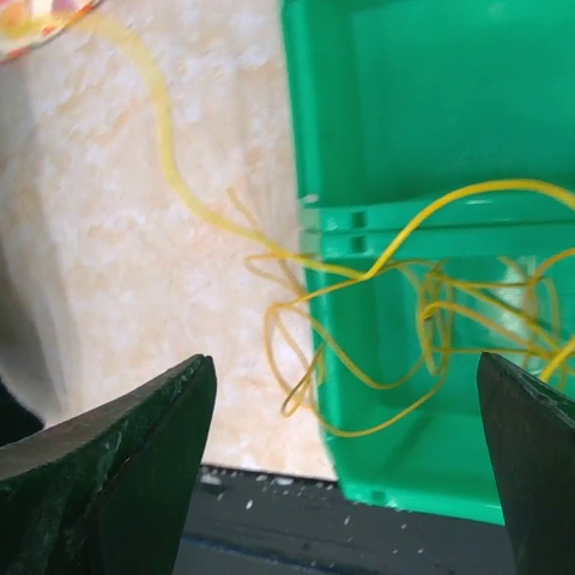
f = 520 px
Prompt: You're trying to reach the green tray at (413, 467). Move left or right?
(1) right
(2) left
Response: 1

Prompt: Would a 0.9 in advance of the TCP along its approach vector fall short of the green tray at (413, 467)?
(1) No
(2) Yes
Response: 1

